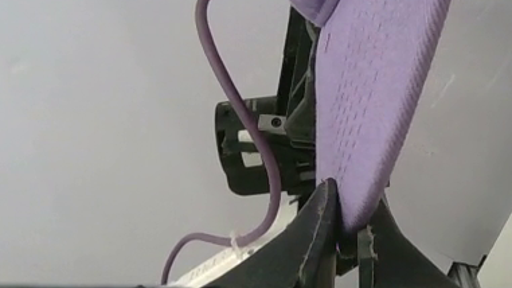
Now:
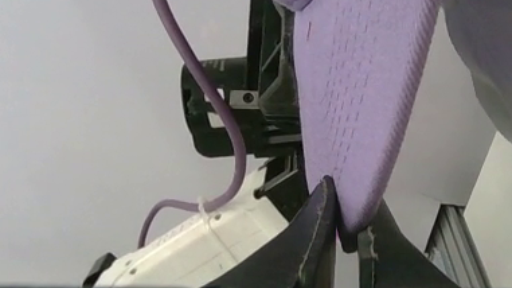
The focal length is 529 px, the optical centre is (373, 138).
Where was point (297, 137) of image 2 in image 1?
hidden
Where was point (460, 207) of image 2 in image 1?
[472, 267]
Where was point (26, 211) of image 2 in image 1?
[49, 234]
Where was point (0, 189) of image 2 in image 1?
[27, 210]
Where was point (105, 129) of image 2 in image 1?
[140, 161]
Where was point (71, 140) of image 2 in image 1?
[106, 169]
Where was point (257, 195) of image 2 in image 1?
hidden
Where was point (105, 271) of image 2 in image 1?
out of view
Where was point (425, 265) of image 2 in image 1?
on the gripper
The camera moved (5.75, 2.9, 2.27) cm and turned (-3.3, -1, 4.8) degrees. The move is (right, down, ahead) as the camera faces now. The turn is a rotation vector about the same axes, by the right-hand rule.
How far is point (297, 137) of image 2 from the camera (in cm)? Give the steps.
Match in image 1: hidden, so can't triangulate
Estimated depth: about 39.6 cm
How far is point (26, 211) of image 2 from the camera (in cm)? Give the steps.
Match in image 1: (49, 234)
Lens distortion: too large to triangulate
Estimated depth: about 78.1 cm
